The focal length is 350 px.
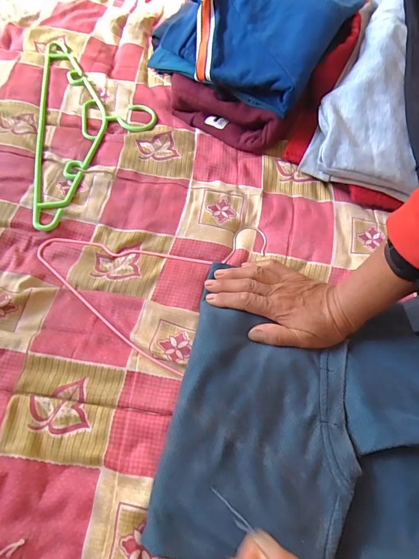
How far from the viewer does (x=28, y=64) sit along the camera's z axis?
0.566 m

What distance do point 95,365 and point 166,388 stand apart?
0.076m

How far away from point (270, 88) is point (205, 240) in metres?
0.223

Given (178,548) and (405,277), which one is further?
(405,277)

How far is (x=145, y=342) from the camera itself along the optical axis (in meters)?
0.375

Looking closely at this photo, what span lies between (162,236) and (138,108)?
0.784ft

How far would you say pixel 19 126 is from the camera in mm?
502

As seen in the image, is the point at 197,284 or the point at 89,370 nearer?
the point at 89,370

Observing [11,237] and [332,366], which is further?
[11,237]

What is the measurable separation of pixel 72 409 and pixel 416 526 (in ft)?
1.069

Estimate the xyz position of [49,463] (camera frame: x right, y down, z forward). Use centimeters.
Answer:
(-14.8, 17.0, 32.2)

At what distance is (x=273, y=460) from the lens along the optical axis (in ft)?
1.033

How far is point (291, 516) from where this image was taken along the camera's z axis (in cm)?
29.4

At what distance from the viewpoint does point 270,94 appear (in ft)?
1.552

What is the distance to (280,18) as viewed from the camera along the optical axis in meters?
0.492

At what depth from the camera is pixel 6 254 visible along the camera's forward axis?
1.365 ft

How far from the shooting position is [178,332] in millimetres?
388

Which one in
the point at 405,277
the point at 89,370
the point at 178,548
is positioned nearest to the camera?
the point at 178,548

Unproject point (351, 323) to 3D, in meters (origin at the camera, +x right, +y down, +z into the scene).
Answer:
(0.152, 0.047, 0.373)

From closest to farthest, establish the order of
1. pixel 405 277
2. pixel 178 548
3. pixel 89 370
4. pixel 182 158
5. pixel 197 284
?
1. pixel 178 548
2. pixel 405 277
3. pixel 89 370
4. pixel 197 284
5. pixel 182 158

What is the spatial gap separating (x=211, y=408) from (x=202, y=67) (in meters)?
0.432

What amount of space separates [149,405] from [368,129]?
1.423 ft

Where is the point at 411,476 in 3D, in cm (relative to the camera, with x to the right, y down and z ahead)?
(18.5, 18.0, 31.9)
